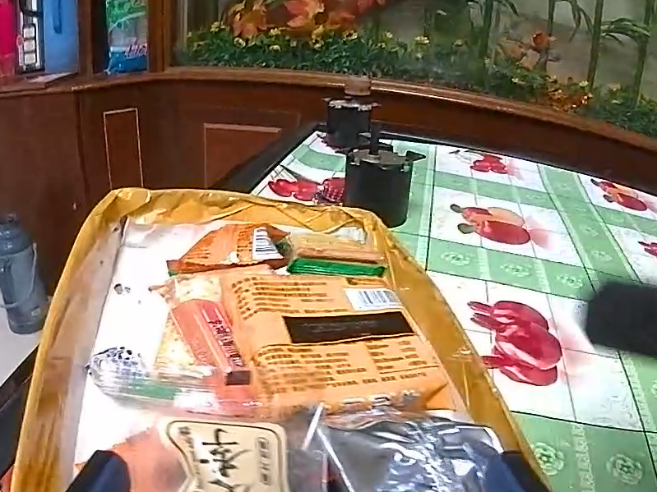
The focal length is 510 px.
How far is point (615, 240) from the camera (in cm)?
46.0
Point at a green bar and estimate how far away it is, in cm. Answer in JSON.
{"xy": [335, 268], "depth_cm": 25.1}
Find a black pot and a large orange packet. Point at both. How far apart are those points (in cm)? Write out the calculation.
Black pot: at (378, 180), depth: about 40.6 cm
Large orange packet: at (335, 340), depth: about 21.0 cm
Offset in the image plane: about 13.2 cm
Depth offset = 40.6 - 21.0 = 19.6 cm
Straight-line distance = sqrt(offset in the image plane^2 + depth offset^2) = sqrt(13.2^2 + 19.6^2) = 23.6 cm
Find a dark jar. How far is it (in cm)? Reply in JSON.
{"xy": [349, 115], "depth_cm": 60.1}
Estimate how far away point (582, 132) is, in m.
1.155
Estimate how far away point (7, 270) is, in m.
1.326
